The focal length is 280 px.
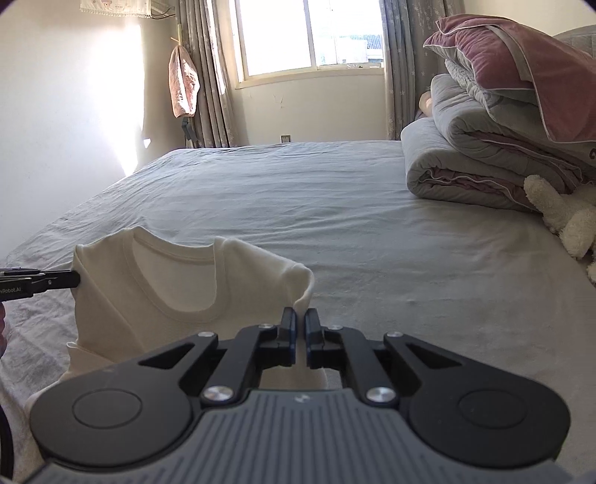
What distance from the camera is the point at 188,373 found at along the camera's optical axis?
0.213 ft

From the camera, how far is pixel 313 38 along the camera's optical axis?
198.4cm

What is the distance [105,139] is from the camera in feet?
5.296

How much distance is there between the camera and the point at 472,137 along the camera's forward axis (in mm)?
492

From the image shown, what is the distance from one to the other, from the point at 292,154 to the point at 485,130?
0.849 metres

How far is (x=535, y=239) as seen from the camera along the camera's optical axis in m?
0.398

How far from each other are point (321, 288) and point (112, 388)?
347 millimetres

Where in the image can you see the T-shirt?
(148,298)

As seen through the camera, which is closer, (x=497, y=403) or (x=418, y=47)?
(x=497, y=403)

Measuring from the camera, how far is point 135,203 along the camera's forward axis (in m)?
0.874

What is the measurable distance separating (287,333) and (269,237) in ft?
1.428

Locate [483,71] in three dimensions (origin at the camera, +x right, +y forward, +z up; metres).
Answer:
(0.326, 0.334, 0.312)

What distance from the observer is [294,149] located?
125.2cm

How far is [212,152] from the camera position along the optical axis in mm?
1446

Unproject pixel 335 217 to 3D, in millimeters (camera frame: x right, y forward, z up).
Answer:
(75, 580, 62)

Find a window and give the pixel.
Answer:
(308, 33)

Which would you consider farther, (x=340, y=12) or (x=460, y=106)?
(x=340, y=12)

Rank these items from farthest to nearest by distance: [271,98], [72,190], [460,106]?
[271,98] → [72,190] → [460,106]

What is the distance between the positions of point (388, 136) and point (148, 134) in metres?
2.074
